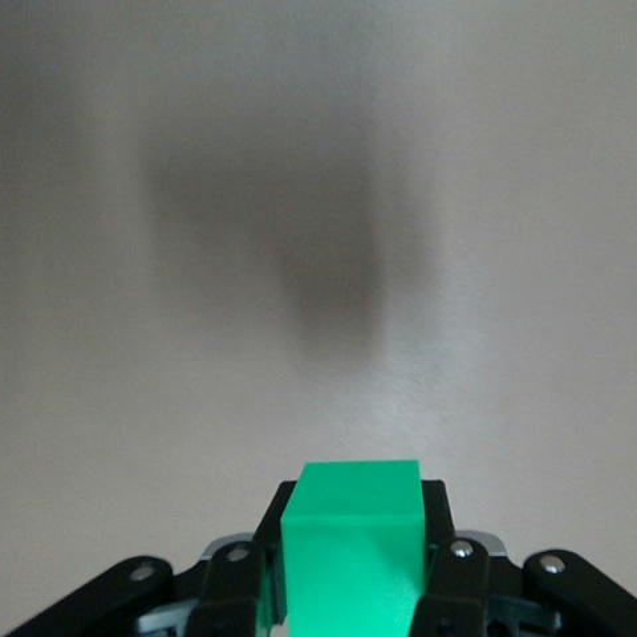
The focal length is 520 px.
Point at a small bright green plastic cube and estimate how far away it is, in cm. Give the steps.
Position in the image: (353, 520)
Endpoints: (284, 548), (425, 548)
Span in pixels = 425 - 284 = 141 px
True span ≈ 3.3 cm
Distance = focal length × true span / span in pixels = 520 × 3.3 / 141 = 12.2 cm
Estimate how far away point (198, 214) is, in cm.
25.8
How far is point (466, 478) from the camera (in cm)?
28.5
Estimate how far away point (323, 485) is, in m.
0.141
